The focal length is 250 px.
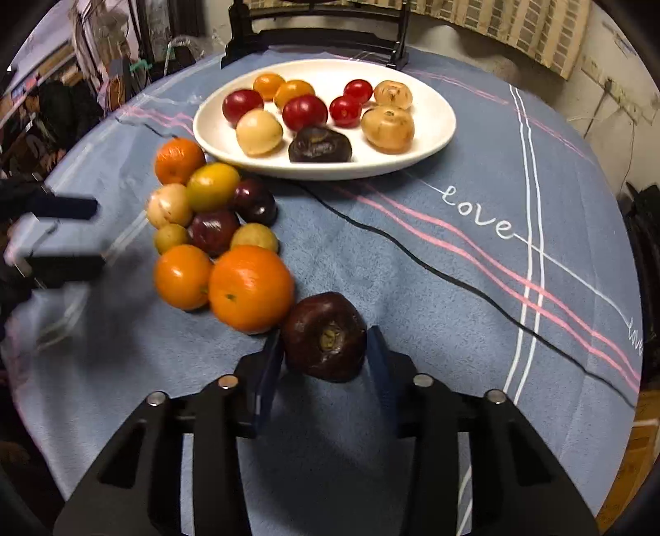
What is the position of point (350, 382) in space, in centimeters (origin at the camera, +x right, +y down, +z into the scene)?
(1.2, 5.6, 11.8)

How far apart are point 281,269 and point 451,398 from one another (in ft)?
0.296

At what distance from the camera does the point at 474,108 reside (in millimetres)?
246

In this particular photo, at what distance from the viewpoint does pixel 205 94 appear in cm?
27.7

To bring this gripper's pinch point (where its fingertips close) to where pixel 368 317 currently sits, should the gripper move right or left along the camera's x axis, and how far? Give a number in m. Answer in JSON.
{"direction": "right", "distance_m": 0.021}

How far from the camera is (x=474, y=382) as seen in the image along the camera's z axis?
0.369 ft

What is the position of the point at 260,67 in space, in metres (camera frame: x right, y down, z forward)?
(-0.113, -0.342, 0.318)

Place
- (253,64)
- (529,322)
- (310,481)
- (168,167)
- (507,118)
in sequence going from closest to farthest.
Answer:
(310,481), (529,322), (168,167), (507,118), (253,64)

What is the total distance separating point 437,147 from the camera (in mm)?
155

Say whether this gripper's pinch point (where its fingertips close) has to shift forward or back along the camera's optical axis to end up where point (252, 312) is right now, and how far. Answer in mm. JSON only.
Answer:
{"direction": "back", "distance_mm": 20}

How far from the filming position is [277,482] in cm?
9.2

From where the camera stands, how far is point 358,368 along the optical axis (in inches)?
4.55

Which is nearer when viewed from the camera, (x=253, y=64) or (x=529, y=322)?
(x=529, y=322)

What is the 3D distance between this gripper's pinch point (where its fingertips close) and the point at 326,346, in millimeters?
19

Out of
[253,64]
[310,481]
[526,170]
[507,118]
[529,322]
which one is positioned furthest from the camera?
[253,64]

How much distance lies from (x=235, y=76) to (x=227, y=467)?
0.468 metres

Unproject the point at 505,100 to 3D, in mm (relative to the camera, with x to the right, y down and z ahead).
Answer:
(292, -275, 265)

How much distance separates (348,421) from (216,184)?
0.161m

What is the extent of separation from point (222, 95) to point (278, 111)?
2.96 inches

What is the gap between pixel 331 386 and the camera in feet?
0.386

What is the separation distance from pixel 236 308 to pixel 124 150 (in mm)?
313

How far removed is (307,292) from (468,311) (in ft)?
0.314

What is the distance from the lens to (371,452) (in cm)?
10.0

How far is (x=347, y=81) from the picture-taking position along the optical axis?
25.8cm

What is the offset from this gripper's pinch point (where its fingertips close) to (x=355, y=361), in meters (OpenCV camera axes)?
(0.012, 0.007, -0.017)

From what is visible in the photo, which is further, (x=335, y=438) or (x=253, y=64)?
(x=253, y=64)

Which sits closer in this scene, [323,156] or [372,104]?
[323,156]
